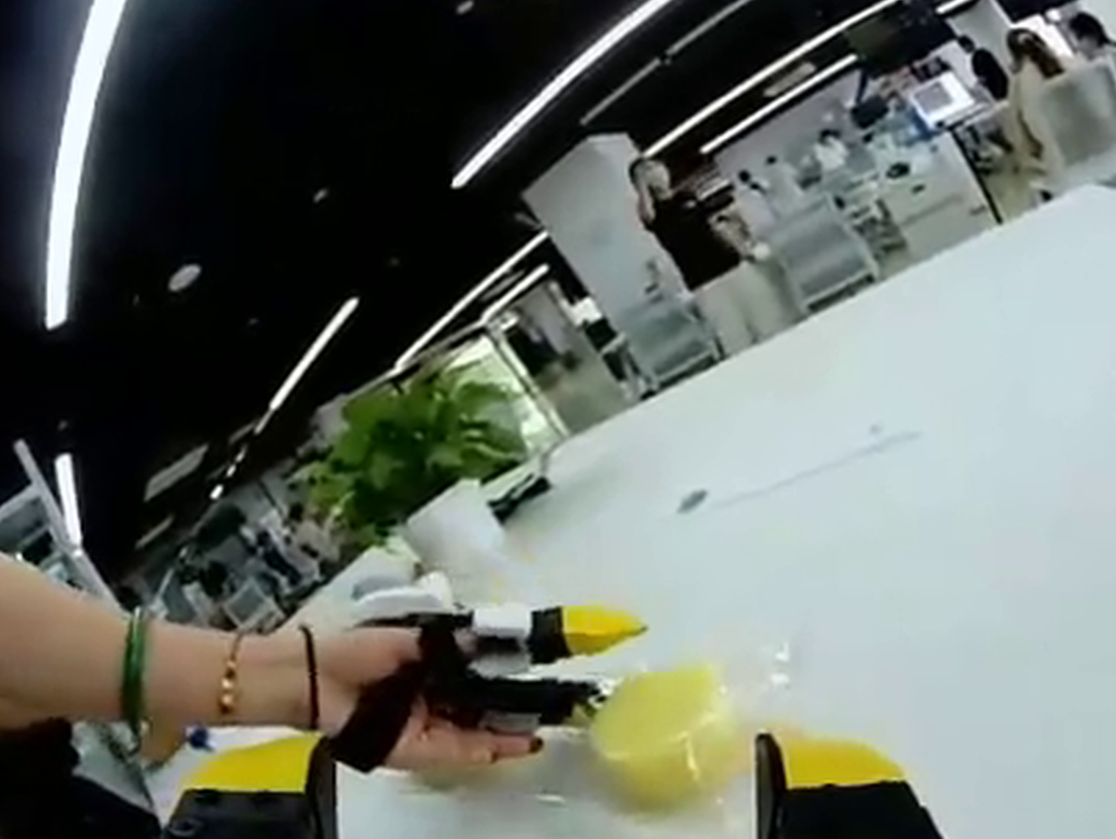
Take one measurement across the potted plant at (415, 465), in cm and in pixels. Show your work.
True span ≈ 27.2 cm
Opposite edges: (392, 532), (449, 372)
Apparent span = sqrt((449 - 392)^2 + (532 - 372)^2) = 170 px
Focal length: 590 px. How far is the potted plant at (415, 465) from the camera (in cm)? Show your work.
Depth = focal length * true span / apparent span = 590 * 27.2 / 170 = 94.4 cm
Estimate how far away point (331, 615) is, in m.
1.349
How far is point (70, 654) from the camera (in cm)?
23.4
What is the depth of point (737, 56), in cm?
466.6
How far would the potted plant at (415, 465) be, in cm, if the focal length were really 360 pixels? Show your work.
Depth = focal length * true span / apparent span = 360 * 27.2 / 170 = 57.6 cm
